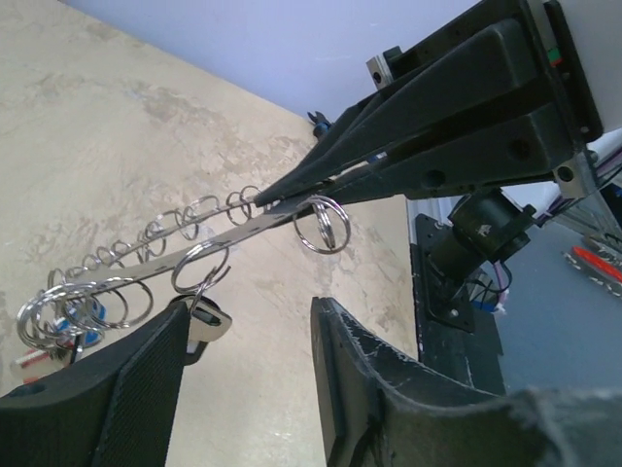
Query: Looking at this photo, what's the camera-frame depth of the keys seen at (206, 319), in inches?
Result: 7.1
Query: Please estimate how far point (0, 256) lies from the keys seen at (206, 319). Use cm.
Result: 27.4
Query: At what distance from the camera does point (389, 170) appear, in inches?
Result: 6.8
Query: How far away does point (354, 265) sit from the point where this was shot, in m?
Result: 0.539
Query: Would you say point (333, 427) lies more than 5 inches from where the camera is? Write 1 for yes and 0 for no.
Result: 0
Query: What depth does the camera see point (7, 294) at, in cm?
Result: 32.1
